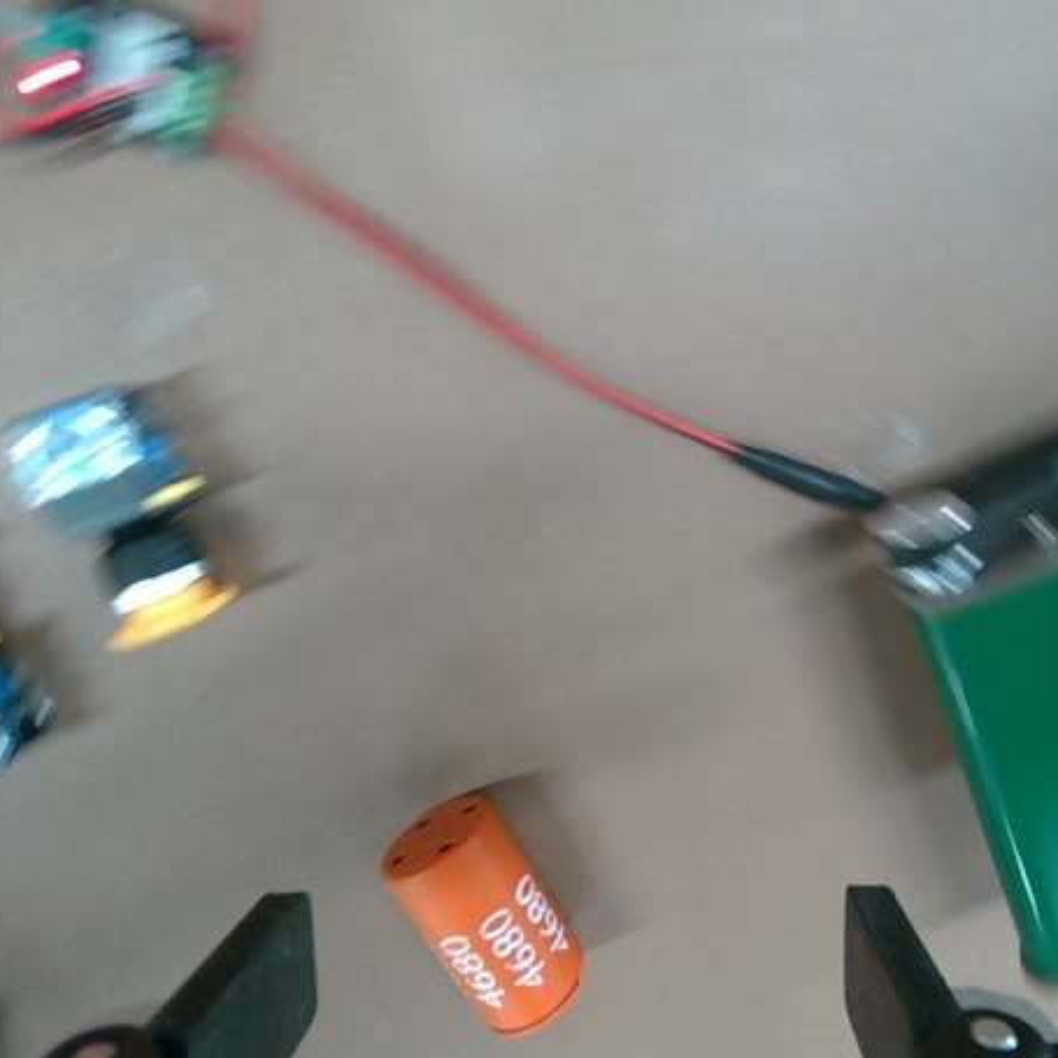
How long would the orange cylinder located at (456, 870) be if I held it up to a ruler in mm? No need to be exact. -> 89 mm.
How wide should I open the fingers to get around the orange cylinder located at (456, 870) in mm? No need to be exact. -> 43 mm.
